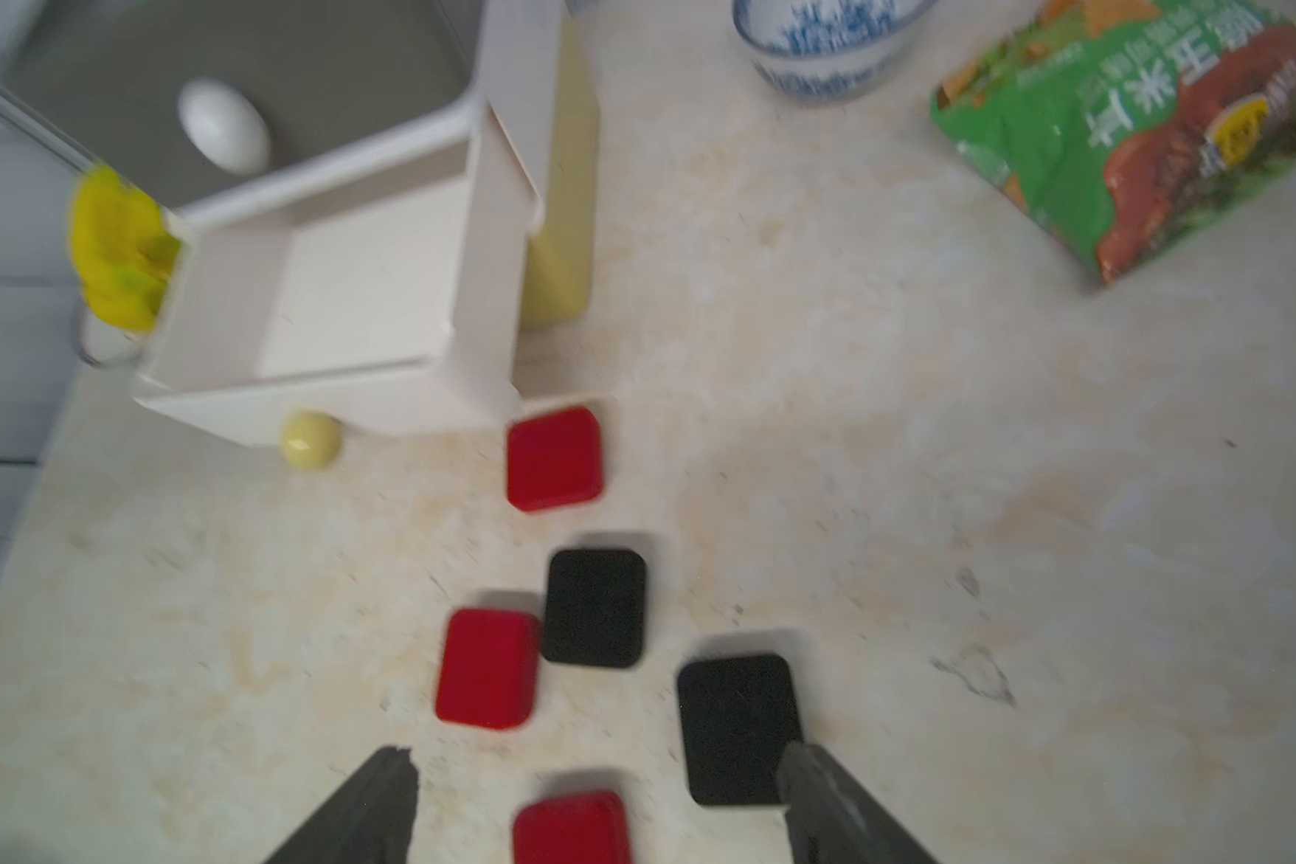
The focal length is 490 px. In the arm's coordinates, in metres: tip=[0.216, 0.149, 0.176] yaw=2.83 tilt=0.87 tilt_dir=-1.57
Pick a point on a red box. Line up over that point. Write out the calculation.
Red box: pixel (569, 840)
Where the gripper would land: (713, 705)
Offset right in the image: about -0.068 m
Offset up in the image: about -0.053 m
Image right, in the arm's axes = (cos(yaw), sin(yaw)) = (cos(2.83), sin(2.83)) = (-0.952, 0.307)
Image up, in the arm's axes = (-sin(yaw), cos(yaw)) = (-0.307, -0.952)
Move = offset right * image right + offset up * image up = -0.068 * (-0.952, 0.307) + (-0.053) * (-0.307, -0.952) = (0.081, 0.030) m
Goal = tip + move = (0.216, 0.149) + (0.081, 0.030) = (0.297, 0.179) m
Length of the move = sqrt(0.081^2 + 0.030^2) = 0.086 m
Lined up to begin with (within 0.02 m)? 0.086 >= 0.02, so no
